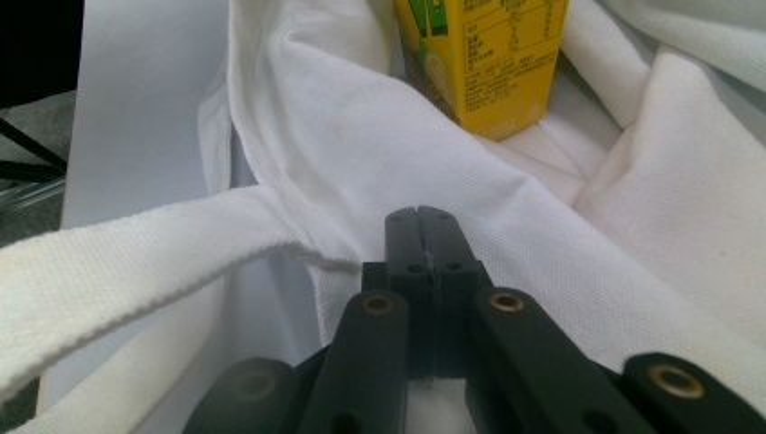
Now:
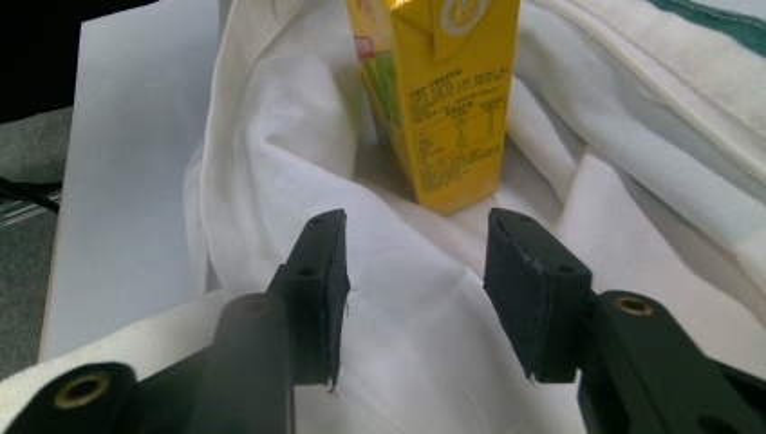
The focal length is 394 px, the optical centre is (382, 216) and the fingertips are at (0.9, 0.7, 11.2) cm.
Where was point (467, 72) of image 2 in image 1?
out of view
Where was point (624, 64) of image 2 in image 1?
out of view
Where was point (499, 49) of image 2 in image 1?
out of view
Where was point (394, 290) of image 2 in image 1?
[446, 194]
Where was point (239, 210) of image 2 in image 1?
[265, 133]
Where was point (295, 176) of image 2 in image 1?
[325, 74]
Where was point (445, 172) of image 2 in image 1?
[492, 85]
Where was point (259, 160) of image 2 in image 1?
[284, 61]
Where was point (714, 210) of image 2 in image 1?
out of view
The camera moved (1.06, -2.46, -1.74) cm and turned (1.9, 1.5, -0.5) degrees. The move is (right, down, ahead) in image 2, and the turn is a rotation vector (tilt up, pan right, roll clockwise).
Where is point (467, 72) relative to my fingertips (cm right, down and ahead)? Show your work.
Match in image 1: out of view, so can't triangulate
Estimated depth ≈ 12.7 cm
Right of the camera = (x − centre x) × depth / focal length = (467 − 382) × 12.7 / 394 = 2.7 cm
Down from the camera = (y − centre y) × depth / focal length = (72 − 216) × 12.7 / 394 = -4.6 cm
From the fingertips = (right, down, depth) − fingertips = (2.7, -4.6, 12.7) − (0.9, 0.7, 11.2) = (1.8, -5.3, 1.5) cm
Between the fingers? no
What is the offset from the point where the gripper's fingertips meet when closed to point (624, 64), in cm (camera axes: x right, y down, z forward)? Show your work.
Match in image 1: out of view, so can't triangulate
Estimated depth ≈ 14.4 cm
Right of the camera = (x − centre x) × depth / focal length = (624 − 382) × 14.4 / 394 = 8.8 cm
Down from the camera = (y − centre y) × depth / focal length = (64 − 216) × 14.4 / 394 = -5.6 cm
From the fingertips = (right, down, depth) − fingertips = (8.8, -5.6, 14.4) − (0.9, 0.7, 11.2) = (7.9, -6.3, 3.2) cm
Between the fingers? no
